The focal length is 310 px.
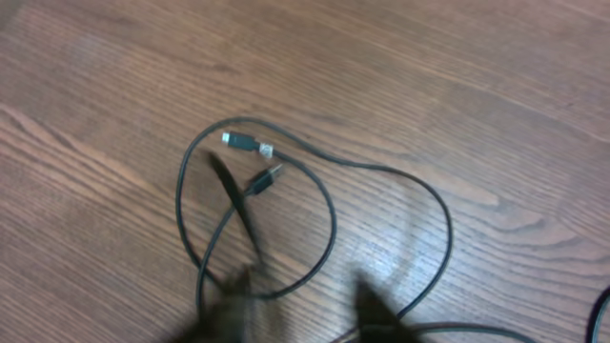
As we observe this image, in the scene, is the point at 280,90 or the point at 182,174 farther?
the point at 280,90

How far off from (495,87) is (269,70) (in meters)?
0.211

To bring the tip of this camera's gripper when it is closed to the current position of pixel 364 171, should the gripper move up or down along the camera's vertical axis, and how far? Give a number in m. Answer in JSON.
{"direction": "up", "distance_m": 0.035}

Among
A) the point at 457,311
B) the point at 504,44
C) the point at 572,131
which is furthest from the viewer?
the point at 504,44

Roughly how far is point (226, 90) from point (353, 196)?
0.149m

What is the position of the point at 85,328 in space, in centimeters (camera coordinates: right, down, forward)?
(-16.9, 12.0, 23.5)

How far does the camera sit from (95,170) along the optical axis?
10.40 inches

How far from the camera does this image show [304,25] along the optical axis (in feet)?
0.984

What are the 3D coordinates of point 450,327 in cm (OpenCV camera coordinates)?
(11.2, 12.0, 23.8)

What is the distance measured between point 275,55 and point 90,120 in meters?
0.178

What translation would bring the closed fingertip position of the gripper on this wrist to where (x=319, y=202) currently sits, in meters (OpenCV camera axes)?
(0.013, -0.008, 0.165)

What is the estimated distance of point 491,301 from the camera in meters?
0.243

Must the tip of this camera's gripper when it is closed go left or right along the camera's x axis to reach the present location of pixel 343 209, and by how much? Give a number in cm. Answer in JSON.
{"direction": "right", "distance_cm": 3.3}

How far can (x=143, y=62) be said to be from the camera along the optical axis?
289 mm

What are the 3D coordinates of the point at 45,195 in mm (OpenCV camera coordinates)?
(-220, 20, 259)

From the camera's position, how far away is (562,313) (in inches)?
9.50

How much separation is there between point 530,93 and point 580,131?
5.4 centimetres

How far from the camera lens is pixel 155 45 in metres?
0.293

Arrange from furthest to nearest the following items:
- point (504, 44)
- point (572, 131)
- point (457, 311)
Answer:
1. point (504, 44)
2. point (572, 131)
3. point (457, 311)

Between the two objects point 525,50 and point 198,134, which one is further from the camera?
point 525,50

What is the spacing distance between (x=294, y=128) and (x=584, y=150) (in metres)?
0.260

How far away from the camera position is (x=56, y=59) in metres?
0.289

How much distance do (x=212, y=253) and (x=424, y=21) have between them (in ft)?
0.960

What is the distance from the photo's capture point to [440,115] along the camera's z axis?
279mm

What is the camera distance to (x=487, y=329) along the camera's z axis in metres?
0.238

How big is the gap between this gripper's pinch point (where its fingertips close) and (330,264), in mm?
159

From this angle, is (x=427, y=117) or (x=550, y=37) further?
(x=550, y=37)
